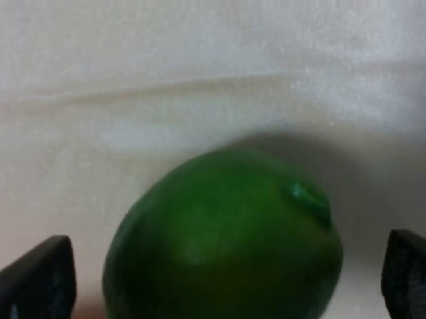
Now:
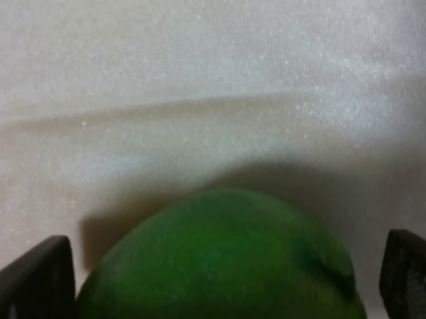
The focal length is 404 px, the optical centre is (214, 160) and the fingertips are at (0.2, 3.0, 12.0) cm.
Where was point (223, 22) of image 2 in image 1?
[232, 17]
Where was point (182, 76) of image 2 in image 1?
[200, 61]
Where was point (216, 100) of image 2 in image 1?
[226, 80]
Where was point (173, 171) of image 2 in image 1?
[191, 139]
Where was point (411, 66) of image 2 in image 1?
[385, 53]
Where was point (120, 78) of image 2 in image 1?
[150, 62]
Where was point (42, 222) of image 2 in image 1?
[85, 182]
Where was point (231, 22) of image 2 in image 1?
[239, 17]
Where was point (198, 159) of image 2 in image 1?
[211, 129]
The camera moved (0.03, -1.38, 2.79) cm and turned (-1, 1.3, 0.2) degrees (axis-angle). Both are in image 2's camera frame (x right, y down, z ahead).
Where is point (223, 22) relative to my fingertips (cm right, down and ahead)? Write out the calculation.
Match in image 1: (232, 17)
Lens distortion: small, but the shift is too small to rely on once the turn is undone
Depth by eye ≈ 11.0 cm
Right of the camera = (x - centre x) · depth / focal length = (223 - 214) · 11.0 / 404 = 0.2 cm
Down from the camera = (y - centre y) · depth / focal length = (22 - 160) · 11.0 / 404 = -3.8 cm
From the fingertips = (right, down, depth) - fingertips = (0.2, -3.8, 11.0) - (0.2, 3.0, 12.0) = (0.0, -6.8, -1.0) cm
Would closing now pinch that exact spot? no
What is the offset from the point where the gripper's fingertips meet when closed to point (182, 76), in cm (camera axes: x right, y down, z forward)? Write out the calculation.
Match in image 1: (200, 61)
Lens distortion: small
With the camera's turn undone = (200, 61) rotated by (1, -1.3, -0.2) degrees = (190, 53)
Disparity in y = 53 - 76 = -23 px
Pixels from centre = 53 - 160 = -107 px
Depth = (focal length · move down - pixels from centre · move ahead) / disparity = (404 · (-1.38) - (-107) · 2.79) / (-23) = (-557.52 - (-298.53)) / (-23) = -258.99 / (-23) = 11.3 cm
Right of the camera = (x - centre x) · depth / focal length = (182 - 214) · 11.3 / 404 = -0.9 cm
Down from the camera = (y - centre y) · depth / focal length = (76 - 160) · 11.3 / 404 = -2.3 cm
From the fingertips = (right, down, depth) - fingertips = (-0.9, -2.3, 11.3) - (0.2, 3.0, 12.0) = (-1.1, -5.3, -0.7) cm
Would closing now pinch that exact spot? no
